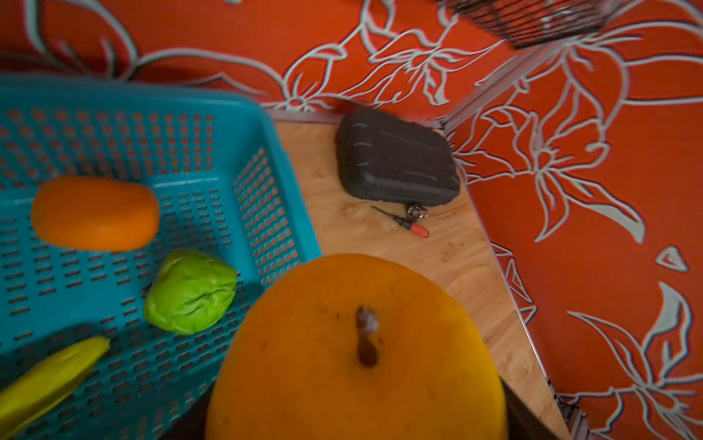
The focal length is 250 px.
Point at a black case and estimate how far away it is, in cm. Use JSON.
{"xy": [394, 158], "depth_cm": 39.9}
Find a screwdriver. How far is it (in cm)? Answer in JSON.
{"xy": [408, 225], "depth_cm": 45.0}
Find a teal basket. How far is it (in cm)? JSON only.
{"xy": [194, 142], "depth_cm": 25.2}
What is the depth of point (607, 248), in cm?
49.8
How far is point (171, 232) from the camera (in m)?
0.26
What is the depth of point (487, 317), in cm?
50.2
